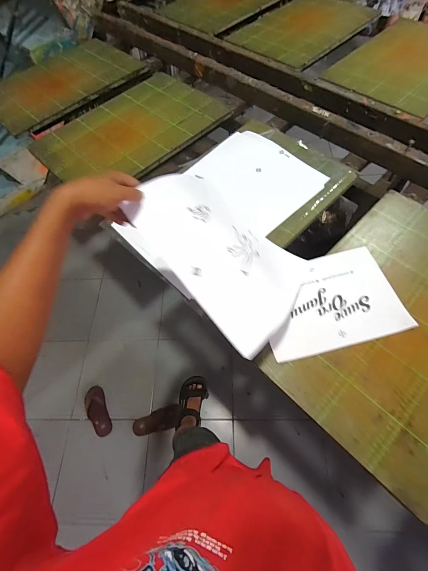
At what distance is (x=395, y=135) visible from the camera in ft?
2.653

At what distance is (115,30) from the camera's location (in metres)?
1.249

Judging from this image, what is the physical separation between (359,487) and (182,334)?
1032mm

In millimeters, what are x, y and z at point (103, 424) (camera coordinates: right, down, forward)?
(-526, 662, 1339)

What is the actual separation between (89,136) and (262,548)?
42.83 inches

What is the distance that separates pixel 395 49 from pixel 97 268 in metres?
1.743

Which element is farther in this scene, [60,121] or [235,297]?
[60,121]

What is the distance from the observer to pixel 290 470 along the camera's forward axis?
4.054ft

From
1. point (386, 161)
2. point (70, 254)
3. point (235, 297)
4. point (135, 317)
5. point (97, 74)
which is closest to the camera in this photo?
point (235, 297)

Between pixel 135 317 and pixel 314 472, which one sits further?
pixel 135 317

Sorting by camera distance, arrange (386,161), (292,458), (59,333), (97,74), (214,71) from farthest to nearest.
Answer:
(59,333) → (292,458) → (97,74) → (214,71) → (386,161)

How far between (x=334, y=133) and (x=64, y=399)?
159.1 cm

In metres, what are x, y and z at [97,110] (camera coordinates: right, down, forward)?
(-0.418, -0.625, 1.009)

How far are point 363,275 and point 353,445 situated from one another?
0.347 metres

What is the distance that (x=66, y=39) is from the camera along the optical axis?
5.485 ft

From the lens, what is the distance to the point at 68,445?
1.291 m

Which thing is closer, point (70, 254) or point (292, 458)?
point (292, 458)

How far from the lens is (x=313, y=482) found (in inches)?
47.47

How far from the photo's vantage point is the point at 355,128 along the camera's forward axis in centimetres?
80.7

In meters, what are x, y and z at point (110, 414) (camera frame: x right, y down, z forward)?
(-0.507, 0.630, 1.373)

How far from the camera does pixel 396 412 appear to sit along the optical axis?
0.498 meters

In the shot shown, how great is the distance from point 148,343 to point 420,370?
127.1cm

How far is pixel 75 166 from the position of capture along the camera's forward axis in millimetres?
861
